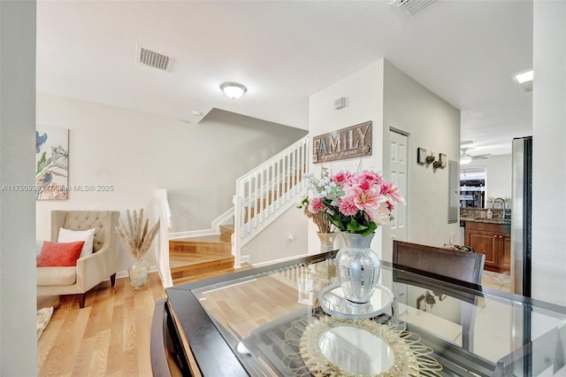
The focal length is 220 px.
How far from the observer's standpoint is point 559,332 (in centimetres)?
78

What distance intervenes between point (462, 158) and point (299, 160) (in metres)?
4.65

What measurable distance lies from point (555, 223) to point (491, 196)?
704cm

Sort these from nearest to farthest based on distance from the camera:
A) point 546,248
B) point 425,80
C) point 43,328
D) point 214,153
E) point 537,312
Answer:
point 537,312, point 546,248, point 43,328, point 425,80, point 214,153

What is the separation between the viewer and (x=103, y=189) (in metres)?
3.26

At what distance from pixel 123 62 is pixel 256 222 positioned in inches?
99.5

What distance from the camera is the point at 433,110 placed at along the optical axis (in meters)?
2.88

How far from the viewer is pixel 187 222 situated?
13.0 ft

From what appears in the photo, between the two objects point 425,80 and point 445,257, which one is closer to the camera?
point 445,257

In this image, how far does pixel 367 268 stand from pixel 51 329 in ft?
9.48

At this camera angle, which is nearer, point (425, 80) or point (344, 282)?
point (344, 282)

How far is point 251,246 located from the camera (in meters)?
3.47

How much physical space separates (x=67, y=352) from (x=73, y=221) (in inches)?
72.4

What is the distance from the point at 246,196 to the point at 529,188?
3.59m

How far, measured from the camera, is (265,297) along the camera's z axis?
113cm

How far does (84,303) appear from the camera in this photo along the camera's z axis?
8.16 ft

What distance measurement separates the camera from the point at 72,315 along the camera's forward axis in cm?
228

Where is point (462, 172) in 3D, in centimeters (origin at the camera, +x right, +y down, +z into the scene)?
(588, -54, 724)

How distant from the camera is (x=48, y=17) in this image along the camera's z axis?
1615 mm

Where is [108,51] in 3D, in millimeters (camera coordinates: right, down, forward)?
(-1598, -1250, 2018)

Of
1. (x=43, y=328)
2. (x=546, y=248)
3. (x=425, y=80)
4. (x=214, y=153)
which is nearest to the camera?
(x=546, y=248)

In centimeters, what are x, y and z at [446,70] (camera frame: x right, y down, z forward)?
(173, -125, 234)

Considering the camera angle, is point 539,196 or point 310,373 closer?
point 310,373
